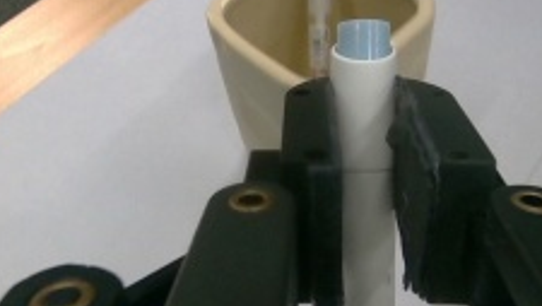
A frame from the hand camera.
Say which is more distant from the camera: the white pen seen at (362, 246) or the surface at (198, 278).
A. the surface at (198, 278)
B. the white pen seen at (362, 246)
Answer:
B.
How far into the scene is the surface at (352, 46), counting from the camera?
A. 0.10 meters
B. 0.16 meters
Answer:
A.
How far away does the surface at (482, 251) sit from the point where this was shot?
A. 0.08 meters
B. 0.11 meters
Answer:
A.
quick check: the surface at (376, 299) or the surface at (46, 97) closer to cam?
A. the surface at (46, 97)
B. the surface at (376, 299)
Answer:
B.
